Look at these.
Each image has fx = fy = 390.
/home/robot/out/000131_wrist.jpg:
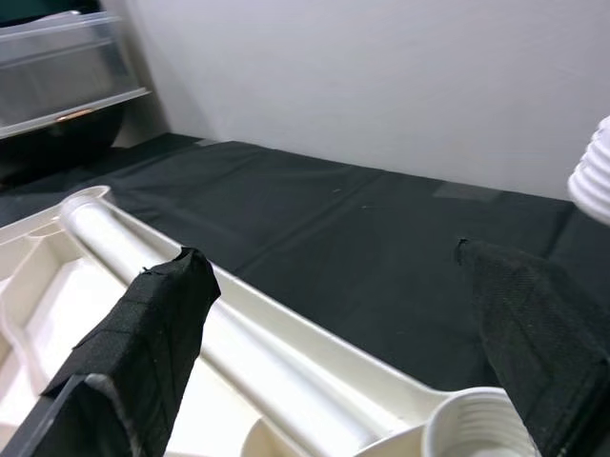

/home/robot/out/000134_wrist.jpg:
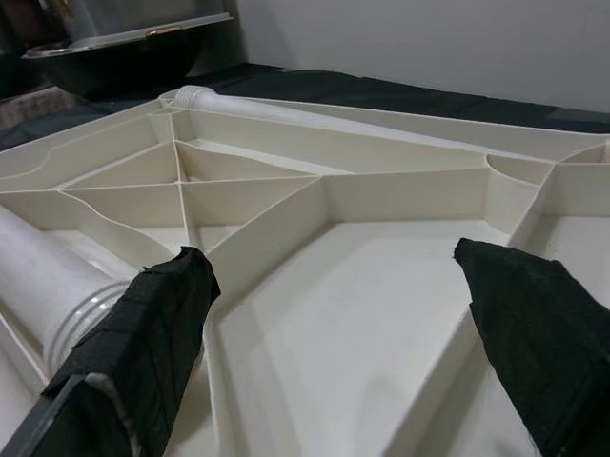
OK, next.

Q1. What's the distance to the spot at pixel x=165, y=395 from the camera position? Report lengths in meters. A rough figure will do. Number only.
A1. 0.07

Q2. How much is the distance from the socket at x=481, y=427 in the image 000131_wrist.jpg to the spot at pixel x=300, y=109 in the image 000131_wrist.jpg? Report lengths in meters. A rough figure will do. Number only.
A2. 0.45

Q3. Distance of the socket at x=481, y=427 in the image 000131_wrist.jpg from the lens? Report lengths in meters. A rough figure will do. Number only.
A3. 0.15

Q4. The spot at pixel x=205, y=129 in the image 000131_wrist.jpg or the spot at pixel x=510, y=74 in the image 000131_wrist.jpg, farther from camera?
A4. spot at pixel x=205, y=129 in the image 000131_wrist.jpg

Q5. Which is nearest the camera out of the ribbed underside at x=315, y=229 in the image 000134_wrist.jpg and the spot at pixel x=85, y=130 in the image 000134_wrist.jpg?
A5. ribbed underside at x=315, y=229 in the image 000134_wrist.jpg

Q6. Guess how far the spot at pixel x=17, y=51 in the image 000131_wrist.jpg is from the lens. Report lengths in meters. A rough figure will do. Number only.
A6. 0.62

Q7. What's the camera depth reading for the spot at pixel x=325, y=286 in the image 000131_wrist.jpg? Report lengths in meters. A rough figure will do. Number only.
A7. 0.28

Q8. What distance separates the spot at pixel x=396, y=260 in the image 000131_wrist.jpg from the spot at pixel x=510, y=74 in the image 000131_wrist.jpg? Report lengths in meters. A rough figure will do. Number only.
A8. 0.19

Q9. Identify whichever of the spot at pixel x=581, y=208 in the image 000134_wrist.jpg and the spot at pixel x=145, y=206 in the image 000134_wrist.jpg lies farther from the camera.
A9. spot at pixel x=145, y=206 in the image 000134_wrist.jpg

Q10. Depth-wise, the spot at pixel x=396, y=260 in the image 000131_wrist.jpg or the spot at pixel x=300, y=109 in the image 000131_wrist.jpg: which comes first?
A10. spot at pixel x=396, y=260 in the image 000131_wrist.jpg

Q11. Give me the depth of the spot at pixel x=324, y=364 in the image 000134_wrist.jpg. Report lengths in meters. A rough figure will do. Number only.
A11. 0.16

